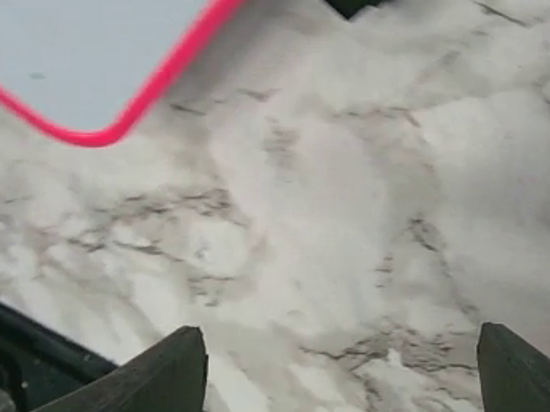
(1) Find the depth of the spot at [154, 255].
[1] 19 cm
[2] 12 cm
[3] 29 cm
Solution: 3
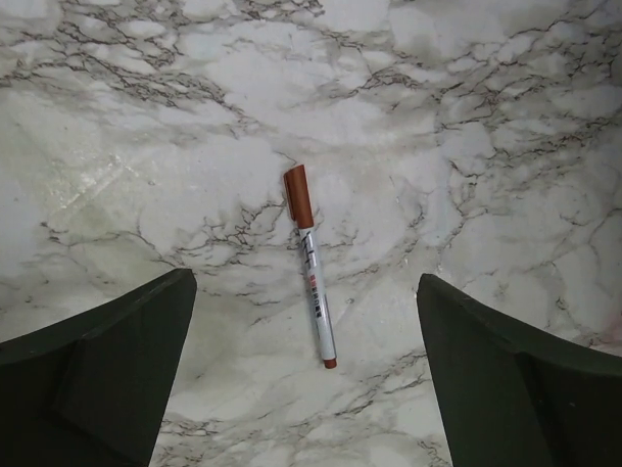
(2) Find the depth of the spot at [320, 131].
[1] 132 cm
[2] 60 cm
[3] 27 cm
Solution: 3
